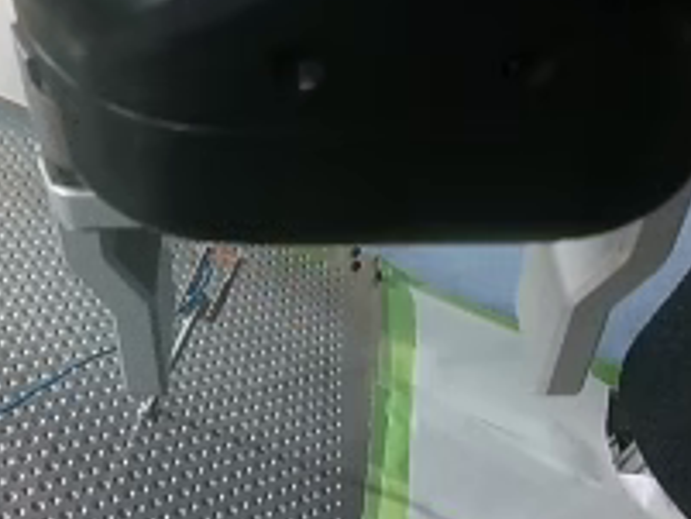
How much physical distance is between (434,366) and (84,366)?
400mm

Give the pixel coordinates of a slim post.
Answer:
[177, 341]

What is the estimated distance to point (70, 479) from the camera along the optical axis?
0.736m

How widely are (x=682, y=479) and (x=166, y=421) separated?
577 millimetres

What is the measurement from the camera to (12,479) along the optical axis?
2.334ft

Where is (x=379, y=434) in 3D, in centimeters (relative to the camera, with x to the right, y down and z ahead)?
(3.2, 16.1, 95.2)

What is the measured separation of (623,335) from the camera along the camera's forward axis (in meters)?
1.362

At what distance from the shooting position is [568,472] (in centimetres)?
107.4

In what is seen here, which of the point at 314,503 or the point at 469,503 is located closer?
the point at 314,503

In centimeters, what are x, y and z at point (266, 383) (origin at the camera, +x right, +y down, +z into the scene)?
(-7.1, 11.1, 93.3)

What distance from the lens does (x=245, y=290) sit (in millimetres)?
1037

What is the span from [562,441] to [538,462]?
0.223 ft

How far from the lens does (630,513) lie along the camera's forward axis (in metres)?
1.069

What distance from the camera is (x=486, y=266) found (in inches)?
53.72

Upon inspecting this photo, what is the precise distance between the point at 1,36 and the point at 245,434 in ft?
2.097

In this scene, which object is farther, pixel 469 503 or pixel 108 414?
pixel 469 503

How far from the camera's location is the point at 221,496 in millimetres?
792
